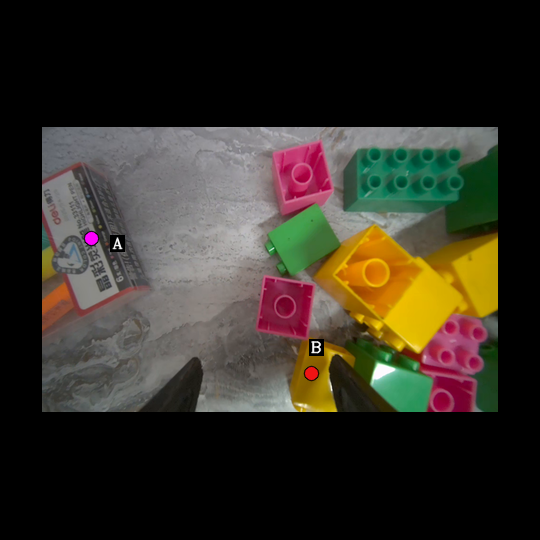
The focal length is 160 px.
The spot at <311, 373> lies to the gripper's right.
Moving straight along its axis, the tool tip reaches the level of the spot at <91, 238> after 1.8 inches.
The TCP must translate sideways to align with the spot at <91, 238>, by 4.5 inches to the left.
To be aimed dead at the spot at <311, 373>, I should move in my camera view down.
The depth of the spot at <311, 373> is 4.0 inches.
